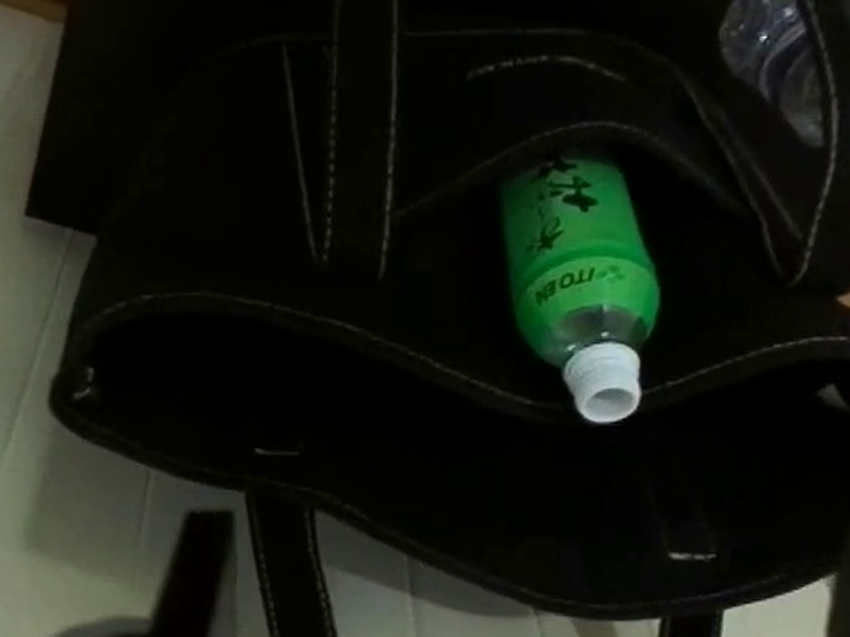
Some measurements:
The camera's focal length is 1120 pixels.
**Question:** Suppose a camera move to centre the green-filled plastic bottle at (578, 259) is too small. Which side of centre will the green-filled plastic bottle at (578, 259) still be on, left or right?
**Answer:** Right

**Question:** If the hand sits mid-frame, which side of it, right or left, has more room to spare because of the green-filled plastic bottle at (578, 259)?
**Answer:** Left

